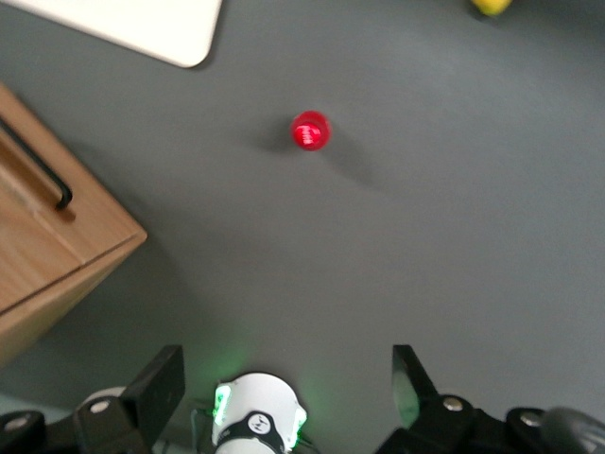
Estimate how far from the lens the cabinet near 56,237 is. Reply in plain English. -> Somewhere near 0.477 m.
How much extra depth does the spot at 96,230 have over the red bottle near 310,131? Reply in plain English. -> Roughly 0.137 m.
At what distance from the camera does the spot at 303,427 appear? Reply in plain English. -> It's 0.788 m away.
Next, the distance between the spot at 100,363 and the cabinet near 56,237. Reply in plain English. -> Somewhere around 0.406 m.
